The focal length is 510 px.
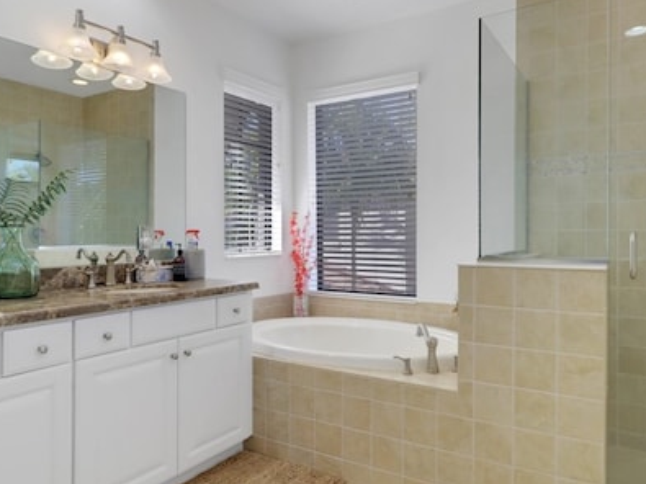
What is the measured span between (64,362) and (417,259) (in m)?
2.27

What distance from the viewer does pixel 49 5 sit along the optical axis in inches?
91.8

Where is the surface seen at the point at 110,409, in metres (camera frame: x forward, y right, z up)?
(1.89, -0.80, -0.63)

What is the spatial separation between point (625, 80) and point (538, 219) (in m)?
0.77

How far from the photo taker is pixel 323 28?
359cm

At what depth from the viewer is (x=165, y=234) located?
2902mm

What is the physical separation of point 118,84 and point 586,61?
229 cm

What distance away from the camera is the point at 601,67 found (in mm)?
2480

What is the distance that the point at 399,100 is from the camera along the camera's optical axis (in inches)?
139

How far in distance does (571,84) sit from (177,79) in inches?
81.7

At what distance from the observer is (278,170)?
375cm

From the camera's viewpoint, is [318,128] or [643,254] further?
[318,128]

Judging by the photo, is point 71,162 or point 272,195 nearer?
point 71,162

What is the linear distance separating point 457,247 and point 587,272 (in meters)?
1.36

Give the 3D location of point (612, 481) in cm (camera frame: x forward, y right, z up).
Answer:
(195, 111, -92)

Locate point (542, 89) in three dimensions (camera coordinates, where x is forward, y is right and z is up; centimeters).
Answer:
(261, 109, 76)

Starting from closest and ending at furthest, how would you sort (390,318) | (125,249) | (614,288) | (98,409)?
(98,409), (614,288), (125,249), (390,318)

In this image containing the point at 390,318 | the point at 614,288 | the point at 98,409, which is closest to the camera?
the point at 98,409

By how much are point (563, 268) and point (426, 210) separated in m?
1.47

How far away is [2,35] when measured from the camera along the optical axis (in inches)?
85.2

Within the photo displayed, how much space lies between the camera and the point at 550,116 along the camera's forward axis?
254cm

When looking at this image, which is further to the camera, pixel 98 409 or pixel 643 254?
pixel 643 254

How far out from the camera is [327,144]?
3778 mm
